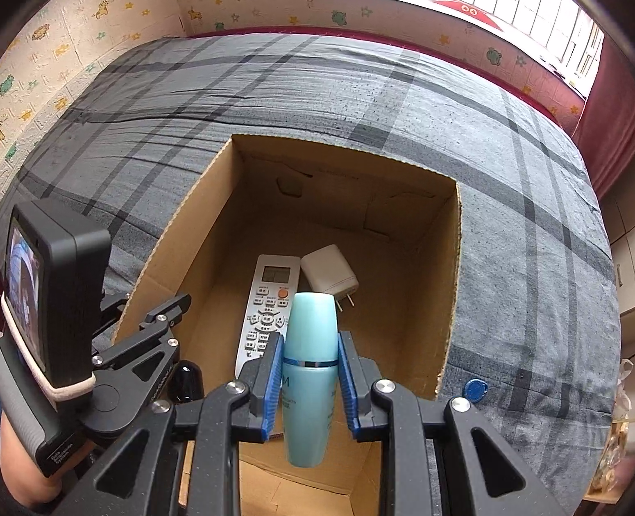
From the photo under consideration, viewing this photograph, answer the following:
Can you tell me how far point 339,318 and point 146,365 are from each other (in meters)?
0.18

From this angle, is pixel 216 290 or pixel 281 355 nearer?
pixel 281 355

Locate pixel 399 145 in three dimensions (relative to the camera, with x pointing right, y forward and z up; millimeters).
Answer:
(130, 361, 180)

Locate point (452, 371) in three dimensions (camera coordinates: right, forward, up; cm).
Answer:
(14.4, 21.9, -11.7)

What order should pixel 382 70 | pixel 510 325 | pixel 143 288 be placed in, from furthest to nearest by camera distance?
pixel 382 70
pixel 510 325
pixel 143 288

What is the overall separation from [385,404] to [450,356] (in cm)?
20.4

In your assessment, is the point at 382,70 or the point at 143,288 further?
the point at 382,70

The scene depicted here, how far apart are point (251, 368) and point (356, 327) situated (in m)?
0.17

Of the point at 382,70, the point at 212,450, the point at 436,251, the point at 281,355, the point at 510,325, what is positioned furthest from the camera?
the point at 382,70

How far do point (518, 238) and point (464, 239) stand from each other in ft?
0.37

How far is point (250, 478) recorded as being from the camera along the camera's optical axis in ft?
0.51

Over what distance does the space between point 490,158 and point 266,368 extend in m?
0.50

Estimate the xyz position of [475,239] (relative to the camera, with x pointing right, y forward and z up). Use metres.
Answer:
(0.212, 0.291, 0.028)

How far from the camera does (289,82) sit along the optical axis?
46.4 centimetres

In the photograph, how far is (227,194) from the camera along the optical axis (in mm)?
228

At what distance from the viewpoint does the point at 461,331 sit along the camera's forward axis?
0.24 metres

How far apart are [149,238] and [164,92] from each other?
51.9cm

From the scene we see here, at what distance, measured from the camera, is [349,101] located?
0.42 meters

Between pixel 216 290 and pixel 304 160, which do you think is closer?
pixel 304 160

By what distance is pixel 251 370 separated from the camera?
0.09 metres

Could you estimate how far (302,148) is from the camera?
21.3cm

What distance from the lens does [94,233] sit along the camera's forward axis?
6.4cm

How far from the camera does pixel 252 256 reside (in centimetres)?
27.8
